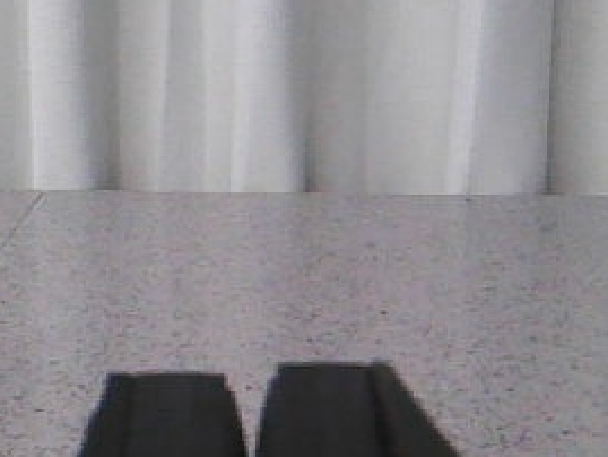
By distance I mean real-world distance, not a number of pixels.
Between the spot at pixel (x=435, y=64) and the spot at pixel (x=493, y=207), how far is it? Use a full sentence.

distance from the spot at pixel (x=493, y=207) to the spot at pixel (x=435, y=64) is roughly 10.1cm

What's the distance to the spot at pixel (x=563, y=308) from the camera position? Use a full sentence.

In camera coordinates, the spot at pixel (x=563, y=308) has a depth of 54.5cm.

Compute the depth of the spot at pixel (x=421, y=387) in camera coordinates. Use a full sentence.

The image puts the spot at pixel (x=421, y=387) at a depth of 46.0cm.

what depth is the spot at pixel (x=145, y=102) at
Use a full sentence.

Measured from the camera, the spot at pixel (x=145, y=102) is 74.9cm away.

